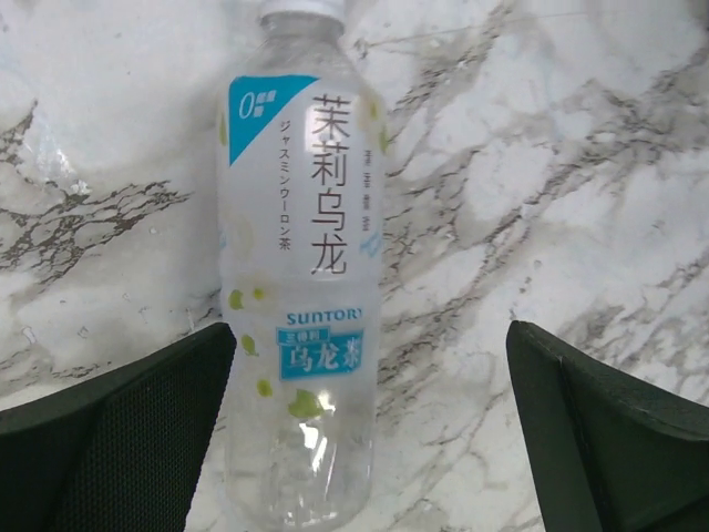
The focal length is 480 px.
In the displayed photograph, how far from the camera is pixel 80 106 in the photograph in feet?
0.603

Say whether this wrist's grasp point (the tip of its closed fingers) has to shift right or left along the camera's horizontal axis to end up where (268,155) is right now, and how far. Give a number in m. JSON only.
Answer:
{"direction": "left", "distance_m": 0.032}

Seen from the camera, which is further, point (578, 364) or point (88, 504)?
point (578, 364)

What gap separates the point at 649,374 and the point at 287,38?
0.374 metres

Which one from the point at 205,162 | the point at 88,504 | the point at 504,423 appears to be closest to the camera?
the point at 88,504

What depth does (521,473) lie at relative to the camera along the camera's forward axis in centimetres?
32.8

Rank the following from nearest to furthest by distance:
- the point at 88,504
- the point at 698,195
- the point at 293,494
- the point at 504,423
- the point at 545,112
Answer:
the point at 88,504 < the point at 293,494 < the point at 545,112 < the point at 504,423 < the point at 698,195

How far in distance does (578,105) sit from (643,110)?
0.063 m

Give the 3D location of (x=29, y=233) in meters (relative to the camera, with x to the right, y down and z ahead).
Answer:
(-0.119, -0.012, 0.185)

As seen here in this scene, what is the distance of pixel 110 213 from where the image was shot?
195 millimetres

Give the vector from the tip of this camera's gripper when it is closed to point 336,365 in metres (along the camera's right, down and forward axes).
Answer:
(-0.011, 0.016, 0.028)

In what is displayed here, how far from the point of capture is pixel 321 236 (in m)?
0.165

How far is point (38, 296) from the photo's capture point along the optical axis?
0.624ft

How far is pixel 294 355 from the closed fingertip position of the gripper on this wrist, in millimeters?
35

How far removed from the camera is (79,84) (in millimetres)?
183

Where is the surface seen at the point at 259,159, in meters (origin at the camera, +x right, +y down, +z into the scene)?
(-0.031, -0.035, 0.161)

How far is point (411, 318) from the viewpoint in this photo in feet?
0.865

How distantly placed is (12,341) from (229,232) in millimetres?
96

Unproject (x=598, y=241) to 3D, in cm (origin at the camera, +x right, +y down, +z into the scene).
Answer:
(16.7, -1.7, 31.6)

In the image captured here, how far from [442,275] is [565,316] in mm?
111

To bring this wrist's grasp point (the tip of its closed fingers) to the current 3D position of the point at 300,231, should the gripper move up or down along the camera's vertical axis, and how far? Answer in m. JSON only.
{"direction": "up", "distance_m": 0.032}

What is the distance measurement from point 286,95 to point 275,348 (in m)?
0.085

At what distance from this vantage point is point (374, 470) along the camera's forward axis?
0.273 meters

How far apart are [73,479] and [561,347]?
101 millimetres

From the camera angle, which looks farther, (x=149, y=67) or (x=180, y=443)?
(x=149, y=67)

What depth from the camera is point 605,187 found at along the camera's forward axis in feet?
1.014

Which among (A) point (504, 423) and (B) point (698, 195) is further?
(B) point (698, 195)
